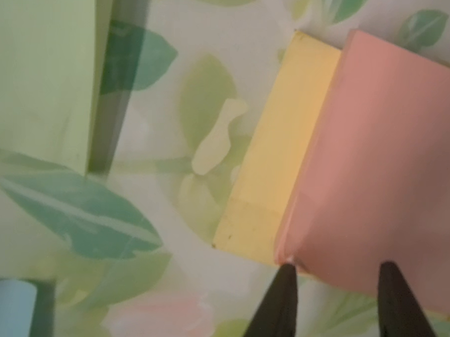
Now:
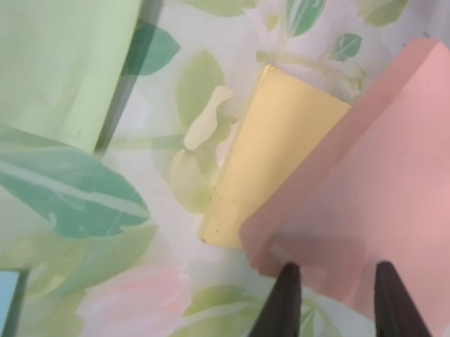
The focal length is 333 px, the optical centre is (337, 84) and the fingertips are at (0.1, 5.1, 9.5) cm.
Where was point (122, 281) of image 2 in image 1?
[142, 302]
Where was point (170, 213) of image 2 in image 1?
[183, 241]
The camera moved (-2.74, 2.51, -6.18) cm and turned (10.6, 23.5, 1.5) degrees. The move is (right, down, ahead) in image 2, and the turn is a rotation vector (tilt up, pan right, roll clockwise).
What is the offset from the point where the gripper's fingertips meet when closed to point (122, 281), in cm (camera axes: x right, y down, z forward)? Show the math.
In image 1: (142, 302)
Lens distortion: small
With the camera's turn undone = (142, 302) rotated by (-10.6, -23.5, -1.5) degrees = (-199, 578)
Shift in x = -199 - 122 = -321 px
Pixels from centre = -199 - 337 = -536 px
Depth = (focal length · move right - pixels from centre · move ahead) / shift = (333 · (-2.74) - (-536) · (-6.18)) / (-321) = (-912.42 - 3312.48) / (-321) = -4224.9 / (-321) = 13.2 cm
Right of the camera ≈ -8.6 cm
Down from the camera ≈ 7.3 cm
From the fingertips = (right, down, depth) - fingertips = (-8.6, 7.3, 13.2) - (0.1, 5.1, 9.5) = (-8.7, 2.2, 3.7) cm
Between the fingers? no
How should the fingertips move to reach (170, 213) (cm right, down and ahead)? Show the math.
In image 1: (183, 241)
Lens distortion: small
With the camera's turn undone = (183, 241) rotated by (-10.6, -23.5, -1.5) degrees = (-77, 421)
Shift in x = -77 - 170 = -247 px
Pixels from centre = -77 - 337 = -414 px
Depth = (focal length · move right - pixels from centre · move ahead) / shift = (333 · (-2.74) - (-414) · (-6.18)) / (-247) = (-912.42 - 2558.52) / (-247) = -3470.94 / (-247) = 14.1 cm
Right of the camera ≈ -7.0 cm
Down from the camera ≈ 5.0 cm
From the fingertips = (right, down, depth) - fingertips = (-7.0, 5.0, 14.1) - (0.1, 5.1, 9.5) = (-7.1, -0.1, 4.6) cm
Between the fingers? no
